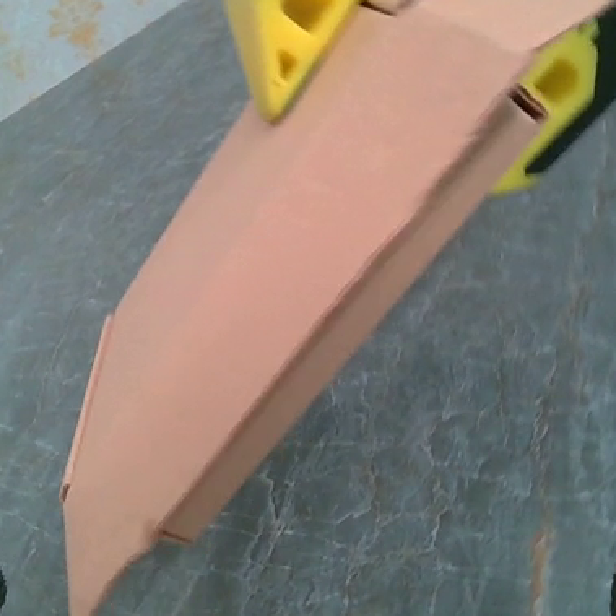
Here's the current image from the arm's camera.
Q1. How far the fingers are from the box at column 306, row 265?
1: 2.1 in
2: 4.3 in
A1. 1: 2.1 in

